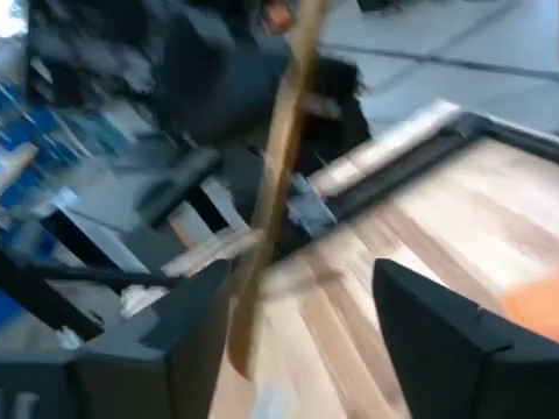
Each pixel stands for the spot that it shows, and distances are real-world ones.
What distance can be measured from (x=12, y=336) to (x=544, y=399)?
10.141 ft

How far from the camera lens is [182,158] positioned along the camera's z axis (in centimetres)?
104.4

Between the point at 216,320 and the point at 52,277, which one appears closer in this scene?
the point at 216,320

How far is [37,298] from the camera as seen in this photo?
52.8 centimetres

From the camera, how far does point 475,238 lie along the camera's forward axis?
19.12 inches

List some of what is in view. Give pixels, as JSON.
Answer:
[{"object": "gold utensil", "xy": [275, 175]}]

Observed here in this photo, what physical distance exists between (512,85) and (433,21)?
172.2 centimetres

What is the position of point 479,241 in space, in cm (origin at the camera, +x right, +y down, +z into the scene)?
(25.0, 4.0, 48.0)

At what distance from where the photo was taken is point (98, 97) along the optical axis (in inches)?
7.40

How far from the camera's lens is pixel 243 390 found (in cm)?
47.0

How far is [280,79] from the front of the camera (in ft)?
0.499

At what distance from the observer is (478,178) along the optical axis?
564 millimetres

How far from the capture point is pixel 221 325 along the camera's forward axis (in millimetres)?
92

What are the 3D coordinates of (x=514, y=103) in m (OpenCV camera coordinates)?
(1.264, -0.575, 2.068)

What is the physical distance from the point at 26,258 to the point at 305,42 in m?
0.535

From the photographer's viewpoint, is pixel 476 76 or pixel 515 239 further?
pixel 476 76

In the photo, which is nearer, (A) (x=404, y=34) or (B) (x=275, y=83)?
(B) (x=275, y=83)

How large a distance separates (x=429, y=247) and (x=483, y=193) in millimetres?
117
